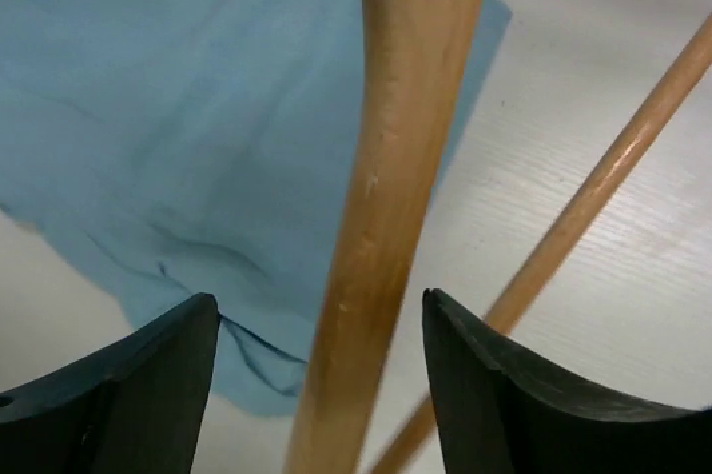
> How far is the cloth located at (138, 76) from the end effector fingertips?
approx. 11.6 inches
